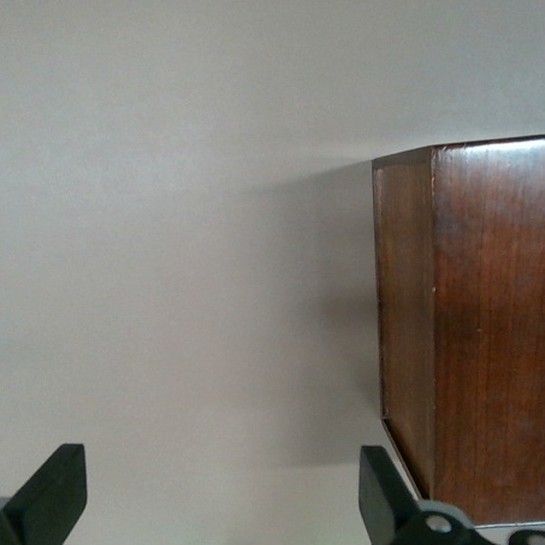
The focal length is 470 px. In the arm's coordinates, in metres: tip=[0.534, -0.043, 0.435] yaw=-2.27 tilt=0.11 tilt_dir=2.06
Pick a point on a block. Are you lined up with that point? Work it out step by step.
Block: pixel (505, 235)
Going straight down, the gripper lands at: (257, 277)
Gap right in the picture ≈ 0.204 m
Gap up in the picture ≈ 0.066 m
Picture right, in the arm's axes = (cos(yaw), sin(yaw)) = (cos(-2.27), sin(-2.27)) = (-0.644, -0.765)
Picture up, in the arm's axes = (-sin(yaw), cos(yaw)) = (0.765, -0.644)
Move = gap right · picture right + gap up · picture up = 0.204 · (-0.644, -0.765) + 0.066 · (0.765, -0.644) = (-0.081, -0.199) m
New position = tip + move = (0.534, -0.043) + (-0.081, -0.199) = (0.453, -0.242) m
Distance to move = √((-0.081)² + (-0.199)²) = 0.215 m
Lined up (within 0.02 m)? 0.215 ≥ 0.02, so no
